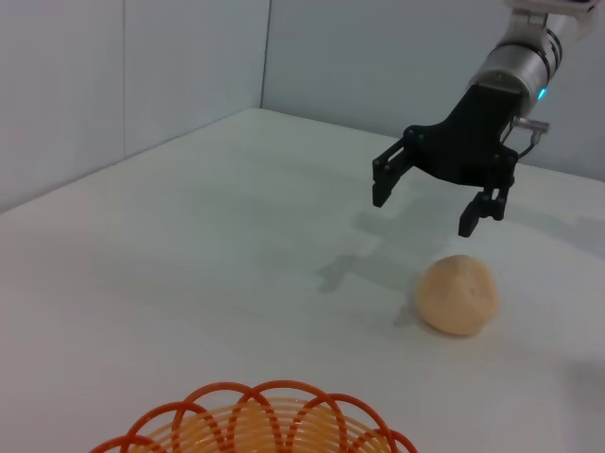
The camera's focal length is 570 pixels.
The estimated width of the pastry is 6.2 centimeters.
